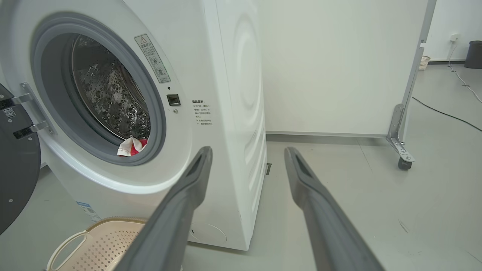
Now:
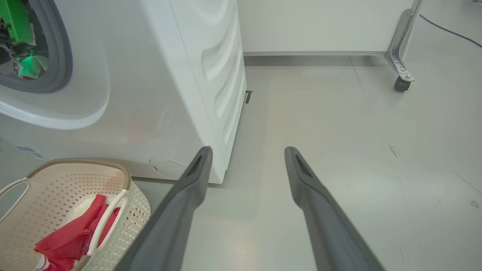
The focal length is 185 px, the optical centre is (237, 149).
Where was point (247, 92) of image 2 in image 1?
[267, 164]
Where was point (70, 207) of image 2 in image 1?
[108, 263]
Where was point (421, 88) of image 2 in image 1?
[424, 166]
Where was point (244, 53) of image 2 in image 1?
[266, 132]
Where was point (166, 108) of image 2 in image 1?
[219, 187]
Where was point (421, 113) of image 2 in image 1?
[426, 190]
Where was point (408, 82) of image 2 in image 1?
[409, 163]
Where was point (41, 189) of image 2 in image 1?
[93, 242]
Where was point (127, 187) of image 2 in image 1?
hidden
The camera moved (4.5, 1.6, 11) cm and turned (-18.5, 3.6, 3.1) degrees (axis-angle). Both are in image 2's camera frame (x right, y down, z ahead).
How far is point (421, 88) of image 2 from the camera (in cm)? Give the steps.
In image 1: (424, 166)
Lens distortion: too large to triangulate
Depth ≈ 64.2 cm
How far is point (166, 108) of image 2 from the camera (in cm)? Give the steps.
In image 1: (219, 187)
Lens distortion: small
Without the rotation = (219, 187) rotated by (18.5, -3.6, -3.1) degrees = (208, 128)
Parallax in x = 208 - 166 = 42 px
Pixels from centre = 208 - 237 = -29 px
Depth = (focal length × move right - pixels from centre × move ahead) / parallax = (185 × 4.5 - (-29) × 11) / 42 = (832.5 - (-319)) / 42 = 1151.5 / 42 = 27.4 cm
